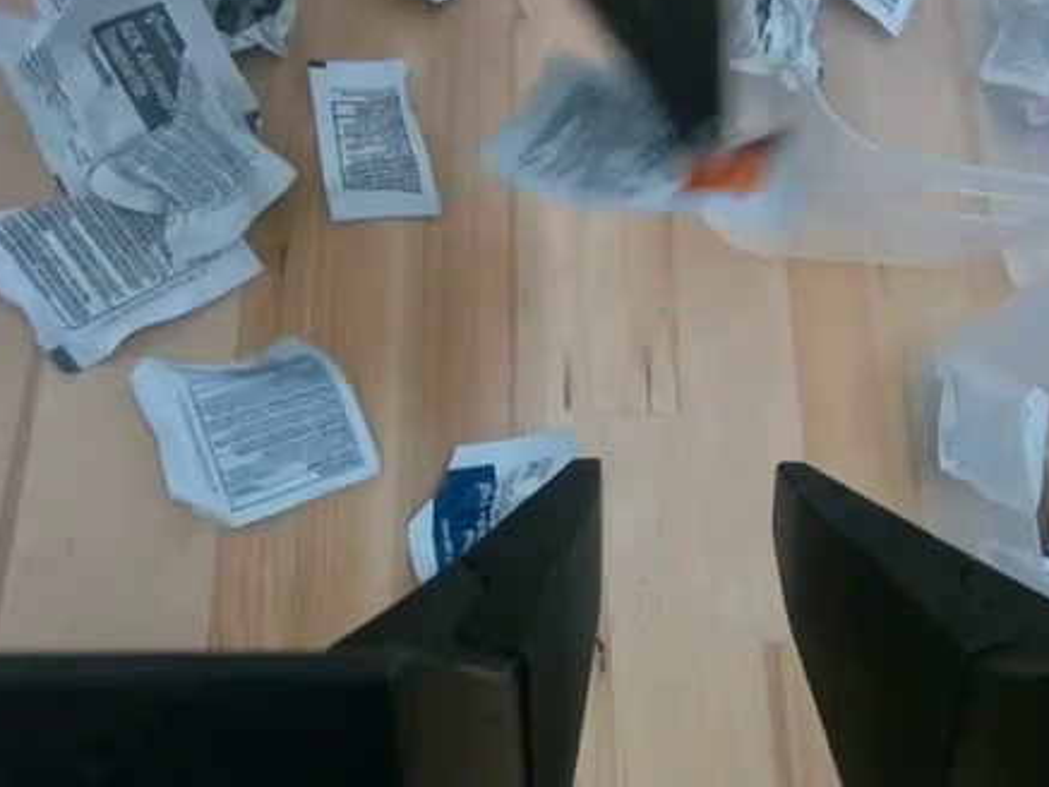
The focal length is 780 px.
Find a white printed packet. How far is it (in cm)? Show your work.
Pixel: (265, 442)
Edges: (235, 365), (286, 510)
Apparent span = sqrt((286 - 235)**2 + (510 - 365)**2) = 154 px
Physical span ~ 4.1 cm
Distance = focal length * physical span / apparent span = 780 * 4.1 / 154 = 20.8 cm
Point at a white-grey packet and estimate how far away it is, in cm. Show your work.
Pixel: (90, 63)
Edges: (25, 113), (218, 32)
Apparent span = sqrt((218 - 25)**2 + (113 - 32)**2) = 209 px
Physical span ~ 5.3 cm
Distance = focal length * physical span / apparent span = 780 * 5.3 / 209 = 19.8 cm
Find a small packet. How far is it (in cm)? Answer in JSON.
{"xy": [73, 257], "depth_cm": 19.6}
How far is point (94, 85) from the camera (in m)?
0.207
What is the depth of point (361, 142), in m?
0.234
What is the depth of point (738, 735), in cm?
22.5
